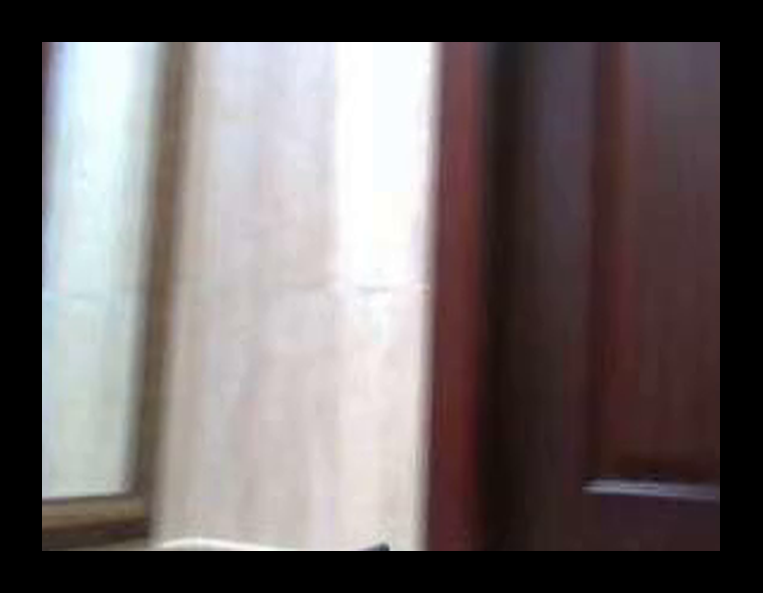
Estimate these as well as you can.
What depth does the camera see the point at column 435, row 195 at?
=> 1018 mm from the camera.
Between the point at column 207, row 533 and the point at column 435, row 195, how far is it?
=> That's roughly 479 mm.
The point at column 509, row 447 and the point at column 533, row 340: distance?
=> The distance is about 115 mm.
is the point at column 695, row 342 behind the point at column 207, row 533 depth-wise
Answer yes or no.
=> No.
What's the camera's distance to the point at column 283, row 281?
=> It's roughly 1148 mm from the lens.
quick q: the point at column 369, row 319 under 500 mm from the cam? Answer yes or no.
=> No.
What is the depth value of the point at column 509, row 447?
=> About 1052 mm from the camera.
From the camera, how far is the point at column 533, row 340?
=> The camera is 1055 mm from the point at column 533, row 340.
